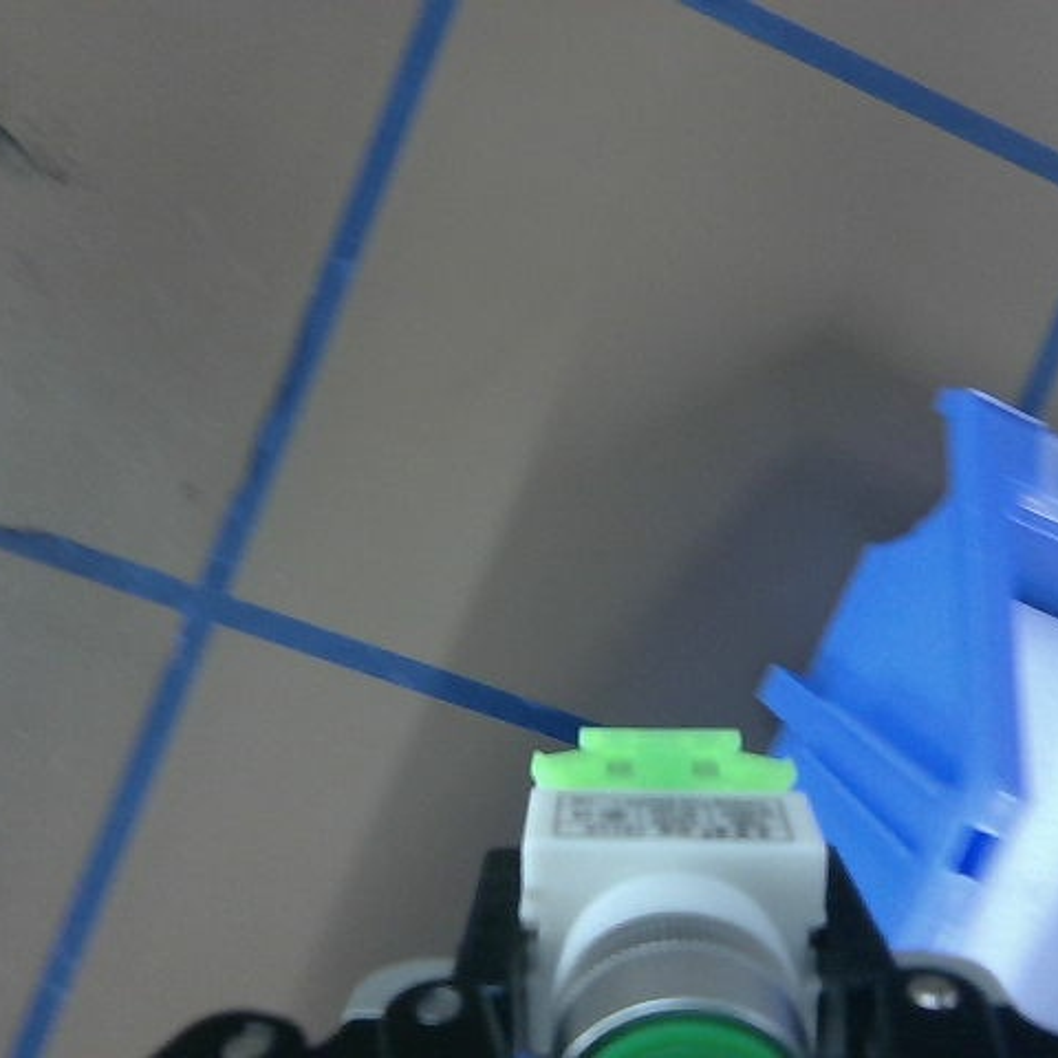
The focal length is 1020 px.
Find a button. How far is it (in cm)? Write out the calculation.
Location: (668, 882)
Edge pixels: (520, 891), (827, 896)
Span in pixels = sqrt((827 - 520)^2 + (896 - 891)^2) = 307 px
Real span: about 4.0 cm
Distance from the camera = focal length * real span / span in pixels = 1020 * 4.0 / 307 = 13.3 cm
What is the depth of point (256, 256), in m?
0.32
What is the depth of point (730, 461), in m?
0.35
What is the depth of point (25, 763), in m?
0.33
